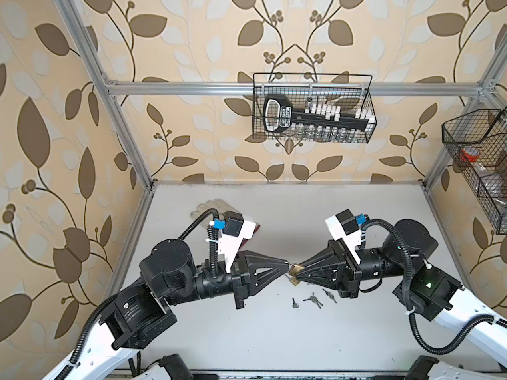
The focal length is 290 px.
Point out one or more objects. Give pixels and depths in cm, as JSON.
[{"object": "black padlock loose keys", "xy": [314, 299], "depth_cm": 90.8}]
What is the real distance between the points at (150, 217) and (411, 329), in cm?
97.4
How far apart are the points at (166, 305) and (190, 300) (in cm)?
4.4
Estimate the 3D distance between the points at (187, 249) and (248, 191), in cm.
82.2
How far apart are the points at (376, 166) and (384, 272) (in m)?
0.780
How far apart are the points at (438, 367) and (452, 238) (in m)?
0.622
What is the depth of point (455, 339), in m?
0.454
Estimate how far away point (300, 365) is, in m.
0.797
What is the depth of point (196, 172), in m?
1.228
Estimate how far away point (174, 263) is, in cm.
40.6
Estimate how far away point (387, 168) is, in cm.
121.0
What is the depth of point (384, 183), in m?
1.270
